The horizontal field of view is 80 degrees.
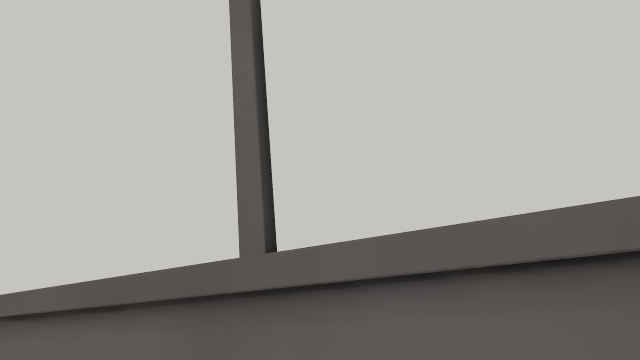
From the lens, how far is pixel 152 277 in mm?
523

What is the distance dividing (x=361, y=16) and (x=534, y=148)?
0.26 metres

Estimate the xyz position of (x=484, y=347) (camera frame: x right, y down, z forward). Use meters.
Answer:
(0.149, 0.151, 0.347)

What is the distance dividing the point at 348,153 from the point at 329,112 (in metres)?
0.06

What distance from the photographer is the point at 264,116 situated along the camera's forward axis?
0.51 m

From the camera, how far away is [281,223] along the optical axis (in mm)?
470

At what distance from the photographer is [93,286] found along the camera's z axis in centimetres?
58.0

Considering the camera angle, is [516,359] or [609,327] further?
[516,359]

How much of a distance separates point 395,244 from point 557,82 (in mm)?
211

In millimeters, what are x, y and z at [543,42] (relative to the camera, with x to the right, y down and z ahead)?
(213, -131, 366)

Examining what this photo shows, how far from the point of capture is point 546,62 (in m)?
0.36

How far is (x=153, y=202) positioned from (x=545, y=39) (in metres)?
0.55

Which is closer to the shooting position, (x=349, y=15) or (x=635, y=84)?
(x=635, y=84)

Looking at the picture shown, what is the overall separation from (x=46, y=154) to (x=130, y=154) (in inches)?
10.59

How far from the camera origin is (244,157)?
1.599ft

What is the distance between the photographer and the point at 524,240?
32.0 centimetres

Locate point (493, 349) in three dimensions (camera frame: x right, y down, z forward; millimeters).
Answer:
(155, 151, 343)

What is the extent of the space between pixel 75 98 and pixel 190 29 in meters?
0.31

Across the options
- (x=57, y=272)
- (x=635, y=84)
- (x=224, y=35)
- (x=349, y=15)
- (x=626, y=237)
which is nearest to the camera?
(x=626, y=237)

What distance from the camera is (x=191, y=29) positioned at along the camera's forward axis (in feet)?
2.05

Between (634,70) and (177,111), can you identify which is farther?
(177,111)

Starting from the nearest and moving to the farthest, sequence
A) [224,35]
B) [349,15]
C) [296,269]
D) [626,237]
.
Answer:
[626,237], [296,269], [349,15], [224,35]

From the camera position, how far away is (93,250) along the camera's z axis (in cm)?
64.0
